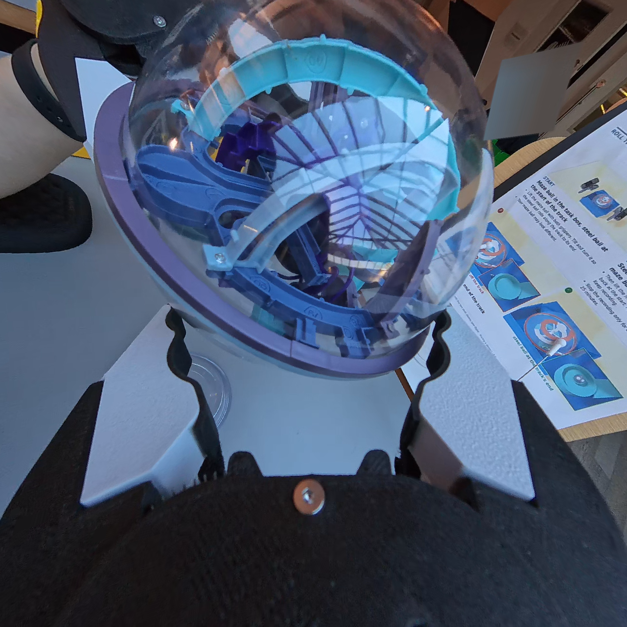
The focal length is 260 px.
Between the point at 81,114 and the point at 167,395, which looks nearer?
the point at 167,395

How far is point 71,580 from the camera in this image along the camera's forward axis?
1.71 inches

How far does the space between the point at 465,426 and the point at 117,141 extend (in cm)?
13.2

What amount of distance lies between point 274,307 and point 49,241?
0.382 meters

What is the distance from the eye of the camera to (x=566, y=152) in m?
0.317

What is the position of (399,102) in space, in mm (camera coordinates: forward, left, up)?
(84, -27, 67)

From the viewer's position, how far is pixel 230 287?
80 mm

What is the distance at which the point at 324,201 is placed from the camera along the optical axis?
0.271ft

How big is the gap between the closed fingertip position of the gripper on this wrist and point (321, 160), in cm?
8.0

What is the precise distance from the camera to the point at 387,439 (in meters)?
0.389

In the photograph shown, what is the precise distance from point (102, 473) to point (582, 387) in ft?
1.403

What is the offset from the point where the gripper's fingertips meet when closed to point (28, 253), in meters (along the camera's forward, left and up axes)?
(0.150, 0.327, 0.056)

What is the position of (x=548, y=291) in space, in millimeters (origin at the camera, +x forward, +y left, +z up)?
(322, -287, 27)

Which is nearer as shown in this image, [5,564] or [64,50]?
[5,564]

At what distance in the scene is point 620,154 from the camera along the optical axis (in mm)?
290

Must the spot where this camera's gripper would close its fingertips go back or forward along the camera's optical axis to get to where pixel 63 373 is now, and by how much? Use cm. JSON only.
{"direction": "forward", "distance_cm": 11.0}

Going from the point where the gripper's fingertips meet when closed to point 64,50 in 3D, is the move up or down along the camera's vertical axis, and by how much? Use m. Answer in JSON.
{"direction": "up", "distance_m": 0.113}

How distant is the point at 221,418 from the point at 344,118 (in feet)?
1.020

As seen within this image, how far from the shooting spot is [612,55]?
2855mm

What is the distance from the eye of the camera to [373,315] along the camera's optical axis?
3.63 inches

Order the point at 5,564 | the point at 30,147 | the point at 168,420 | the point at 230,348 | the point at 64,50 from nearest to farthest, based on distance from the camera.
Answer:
the point at 5,564
the point at 168,420
the point at 230,348
the point at 64,50
the point at 30,147

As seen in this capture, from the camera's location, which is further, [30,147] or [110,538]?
[30,147]

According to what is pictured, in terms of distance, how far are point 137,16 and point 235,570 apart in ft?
0.739

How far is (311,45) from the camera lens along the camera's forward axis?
0.262ft

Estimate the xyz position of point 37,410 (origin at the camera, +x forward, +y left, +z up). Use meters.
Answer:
(0.242, 0.254, -0.089)

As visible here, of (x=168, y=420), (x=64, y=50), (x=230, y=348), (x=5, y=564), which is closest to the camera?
(x=5, y=564)

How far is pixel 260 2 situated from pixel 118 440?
0.137 meters
